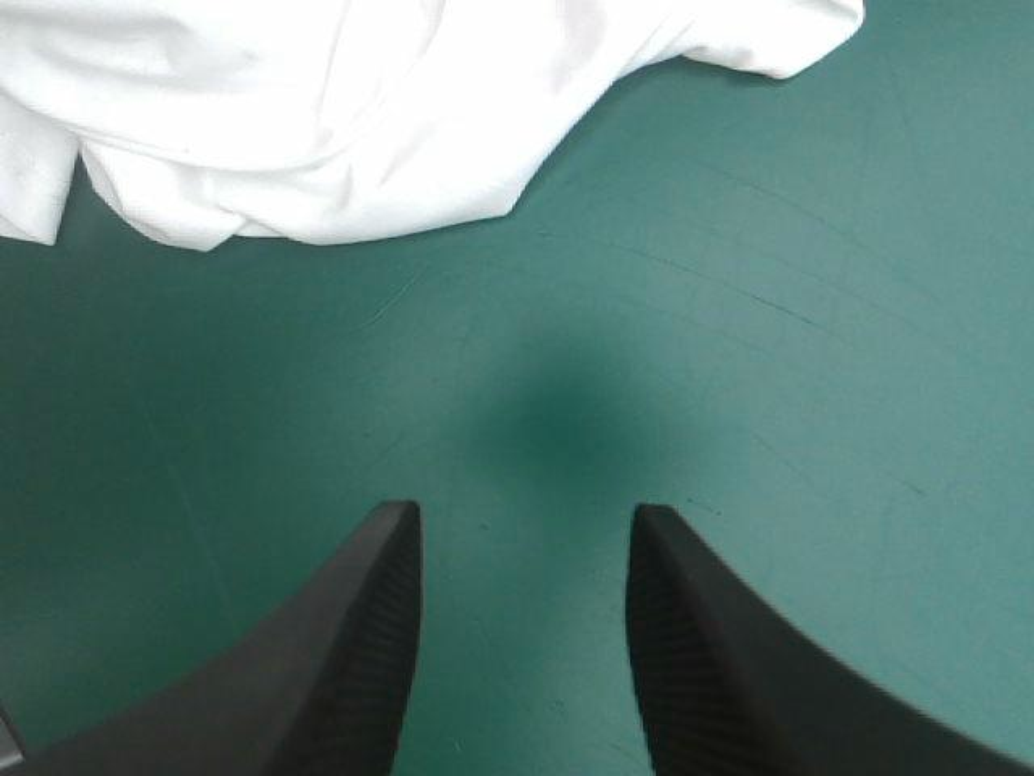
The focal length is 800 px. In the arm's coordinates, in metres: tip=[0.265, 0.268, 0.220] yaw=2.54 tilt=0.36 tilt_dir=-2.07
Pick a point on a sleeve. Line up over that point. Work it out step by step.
Sleeve: pixel (773, 39)
Going straight down, the gripper lands at: (534, 452)
Gap right in the image ≈ 0.071 m
Gap up in the image ≈ 0.129 m
Image right, in the arm's axes = (cos(yaw), sin(yaw)) = (cos(2.54), sin(2.54)) = (-0.824, 0.566)
Image up, in the arm's axes = (-sin(yaw), cos(yaw)) = (-0.566, -0.824)
Move = gap right * image right + gap up * image up = 0.071 * (-0.824, 0.566) + 0.129 * (-0.566, -0.824) = (-0.132, -0.066) m
New position = tip + move = (0.265, 0.268) + (-0.132, -0.066) = (0.133, 0.202) m
Length of the move = sqrt((-0.132)^2 + (-0.066)^2) = 0.148 m
Lined up before the move (within 0.02 m)? 0.148 >= 0.02, so no
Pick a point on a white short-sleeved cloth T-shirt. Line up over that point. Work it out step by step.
White short-sleeved cloth T-shirt: pixel (314, 120)
Going straight down, the gripper lands at: (534, 452)
Gap right in the image ≈ -0.070 m
Gap up in the image ≈ 0.102 m
Image right, in the arm's axes = (cos(yaw), sin(yaw)) = (cos(2.54), sin(2.54)) = (-0.824, 0.566)
Image up, in the arm's axes = (-sin(yaw), cos(yaw)) = (-0.566, -0.824)
Move = gap right * image right + gap up * image up = -0.070 * (-0.824, 0.566) + 0.102 * (-0.566, -0.824) = (0.000, -0.124) m
New position = tip + move = (0.265, 0.268) + (0.000, -0.124) = (0.265, 0.144) m
Length of the move = sqrt(0.000^2 + (-0.124)^2) = 0.124 m
Lined up before the move (within 0.02 m)? 0.124 >= 0.02, so no
